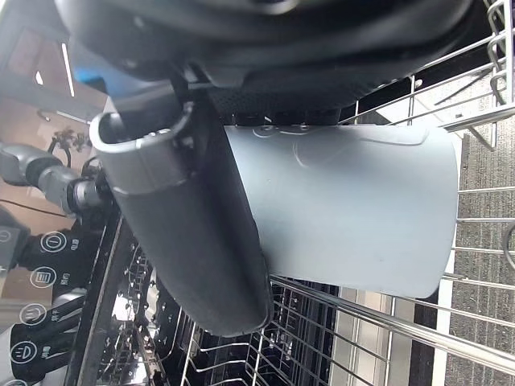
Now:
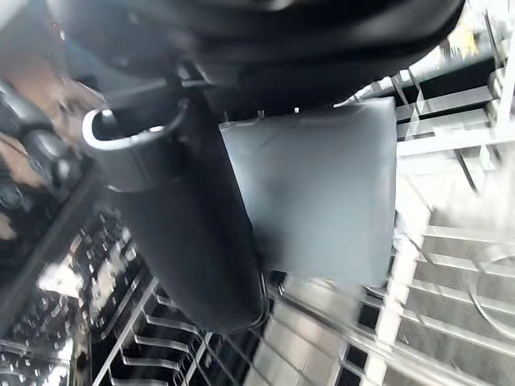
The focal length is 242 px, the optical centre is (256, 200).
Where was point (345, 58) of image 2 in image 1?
on the gripper
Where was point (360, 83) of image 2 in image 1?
on the gripper
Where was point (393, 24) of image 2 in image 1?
on the gripper
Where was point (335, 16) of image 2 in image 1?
on the gripper
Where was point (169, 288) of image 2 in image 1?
on the gripper
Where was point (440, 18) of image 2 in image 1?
on the gripper
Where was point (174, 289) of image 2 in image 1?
on the gripper
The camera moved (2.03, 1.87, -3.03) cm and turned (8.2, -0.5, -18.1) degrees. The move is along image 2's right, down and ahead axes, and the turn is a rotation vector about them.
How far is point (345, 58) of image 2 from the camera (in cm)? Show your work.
Match in image 1: it moves with the camera, so can't triangulate
Estimated depth ≈ 5.3 cm
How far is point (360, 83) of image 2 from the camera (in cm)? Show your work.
Match in image 1: it moves with the camera, so can't triangulate
Estimated depth ≈ 6.3 cm
